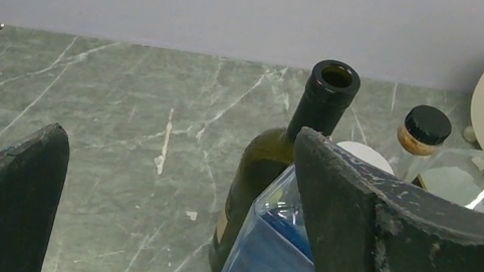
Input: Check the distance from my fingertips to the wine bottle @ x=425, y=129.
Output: 21.3 centimeters
